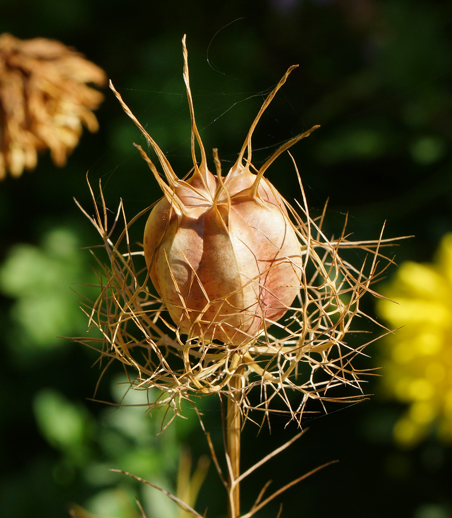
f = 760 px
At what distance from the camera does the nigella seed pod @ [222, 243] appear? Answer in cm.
10.4cm
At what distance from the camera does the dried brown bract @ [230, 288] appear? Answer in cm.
10.6cm
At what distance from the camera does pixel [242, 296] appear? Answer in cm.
10.7cm
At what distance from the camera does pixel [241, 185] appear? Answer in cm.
10.7cm
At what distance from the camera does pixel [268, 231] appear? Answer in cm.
10.6cm
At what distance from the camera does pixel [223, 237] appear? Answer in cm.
10.4cm
